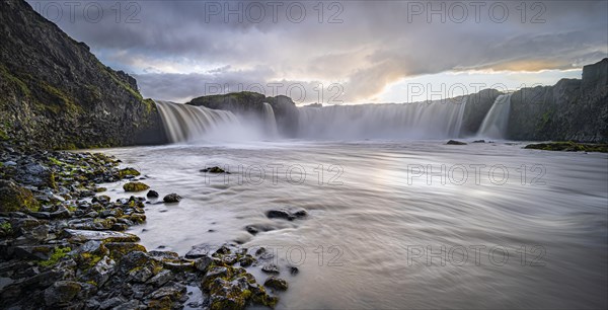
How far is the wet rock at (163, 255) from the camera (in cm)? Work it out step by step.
Endpoints: (148, 254), (179, 255)
Real span ≈ 33.0 cm
Apparent span = √((179 − 148)² + (255 − 254)²) = 31 px
Focal length ≈ 260 px
Distance = focal length × real span / apparent span = 260 × 33.0 / 31 = 276.8 cm
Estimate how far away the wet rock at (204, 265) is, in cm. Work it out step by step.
Endpoints: (194, 262), (212, 262)
Real span ≈ 17.6 cm
Apparent span = 212 − 194 = 18 px
Distance = focal length × real span / apparent span = 260 × 17.6 / 18 = 254.2 cm
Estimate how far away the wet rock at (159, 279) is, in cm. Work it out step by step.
Endpoints: (147, 285), (170, 270)
Real span ≈ 25.1 cm
Apparent span = √((170 − 147)² + (285 − 270)²) = 27 px
Distance = focal length × real span / apparent span = 260 × 25.1 / 27 = 241.7 cm
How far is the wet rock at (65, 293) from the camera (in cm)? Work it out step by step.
Endpoints: (43, 294), (81, 291)
Real span ≈ 28.8 cm
Apparent span = √((81 − 43)² + (294 − 291)²) = 38 px
Distance = focal length × real span / apparent span = 260 × 28.8 / 38 = 197.1 cm
